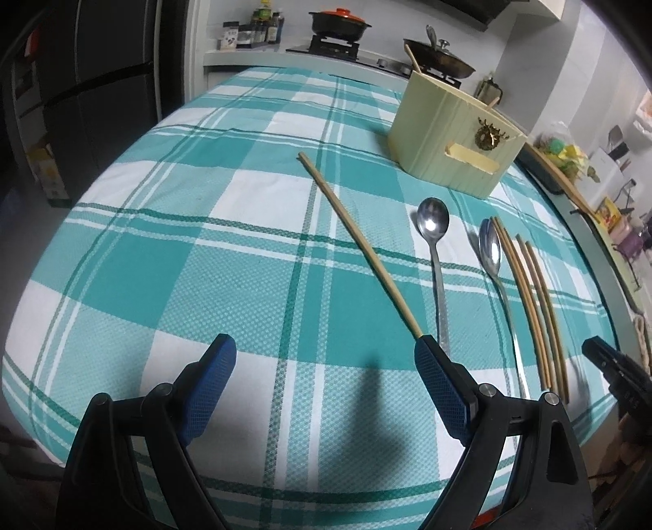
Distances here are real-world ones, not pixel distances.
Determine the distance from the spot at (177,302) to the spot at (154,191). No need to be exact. 13 cm
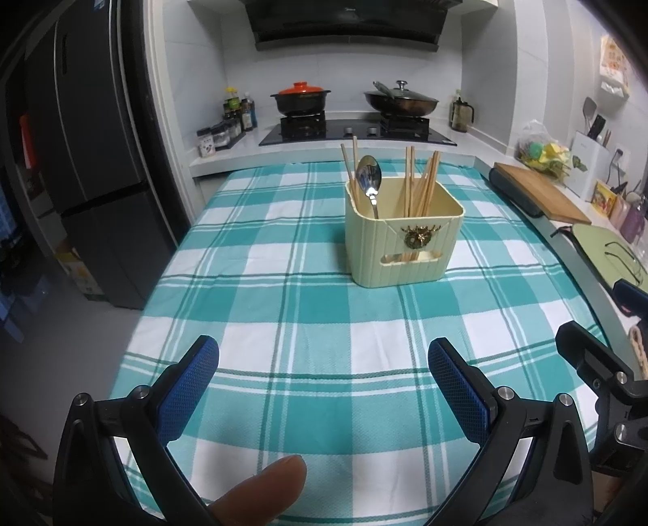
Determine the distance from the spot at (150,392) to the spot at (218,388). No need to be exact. 24 cm
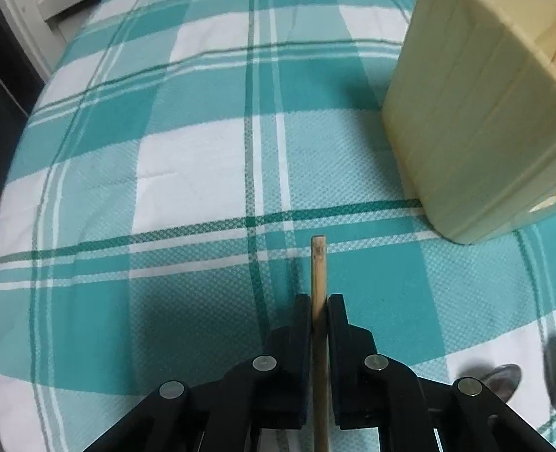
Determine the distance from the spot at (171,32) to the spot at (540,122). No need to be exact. 34 cm
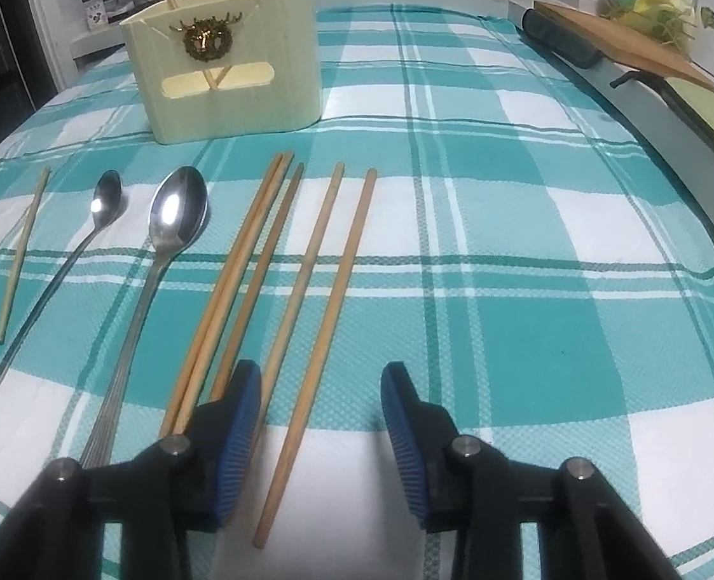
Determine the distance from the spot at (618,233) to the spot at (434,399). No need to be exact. 19 cm
